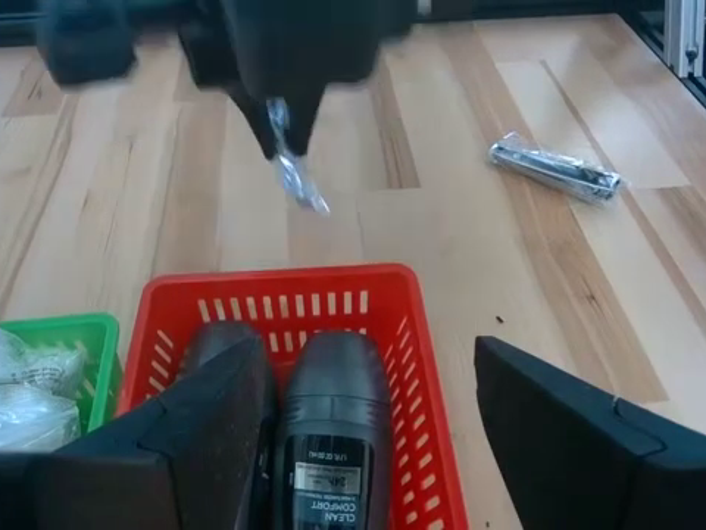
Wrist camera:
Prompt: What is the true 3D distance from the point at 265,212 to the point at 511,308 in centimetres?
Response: 15.6

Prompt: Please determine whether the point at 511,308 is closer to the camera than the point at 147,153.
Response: Yes

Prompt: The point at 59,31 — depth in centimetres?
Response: 17.3

